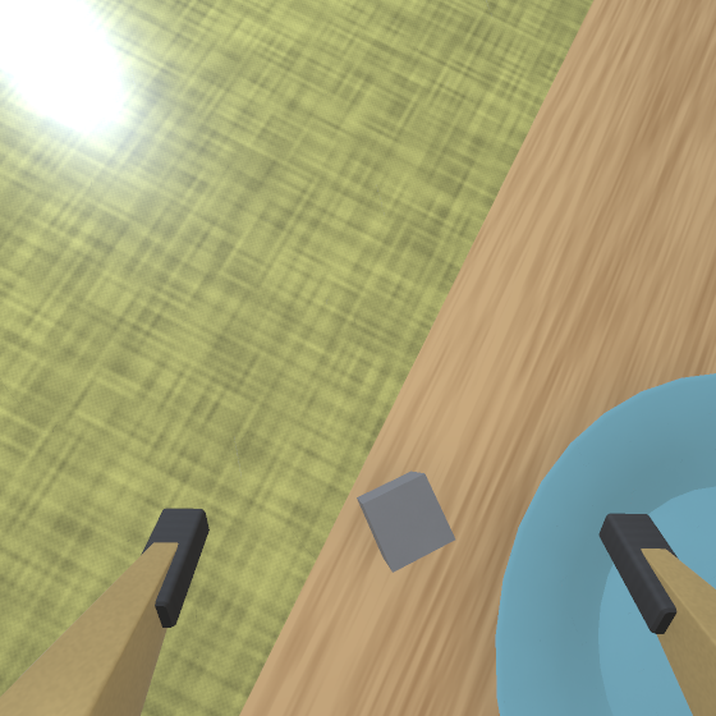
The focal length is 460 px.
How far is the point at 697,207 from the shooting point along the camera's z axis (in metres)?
0.27

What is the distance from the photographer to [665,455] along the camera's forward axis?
8.77 inches

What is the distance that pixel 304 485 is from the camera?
216 millimetres

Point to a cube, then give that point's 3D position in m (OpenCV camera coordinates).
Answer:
(405, 519), at (0.020, 0.067, 0.188)

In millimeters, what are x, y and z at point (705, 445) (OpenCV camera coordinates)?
(172, 43, 226)

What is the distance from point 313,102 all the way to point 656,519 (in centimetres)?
28.4

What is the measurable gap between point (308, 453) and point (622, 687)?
0.18 metres

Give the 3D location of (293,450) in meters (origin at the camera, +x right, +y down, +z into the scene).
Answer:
(-0.031, 0.044, 0.218)

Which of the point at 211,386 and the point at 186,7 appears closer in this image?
the point at 211,386

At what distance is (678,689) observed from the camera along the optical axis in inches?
8.15

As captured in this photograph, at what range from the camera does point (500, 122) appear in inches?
10.56

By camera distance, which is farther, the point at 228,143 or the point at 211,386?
the point at 228,143

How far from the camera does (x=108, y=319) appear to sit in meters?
0.22

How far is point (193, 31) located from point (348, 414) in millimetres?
237

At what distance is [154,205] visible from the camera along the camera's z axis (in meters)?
0.24

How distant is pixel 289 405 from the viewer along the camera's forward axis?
22.3 cm

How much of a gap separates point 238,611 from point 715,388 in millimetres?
249

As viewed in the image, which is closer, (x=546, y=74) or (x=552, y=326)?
(x=552, y=326)
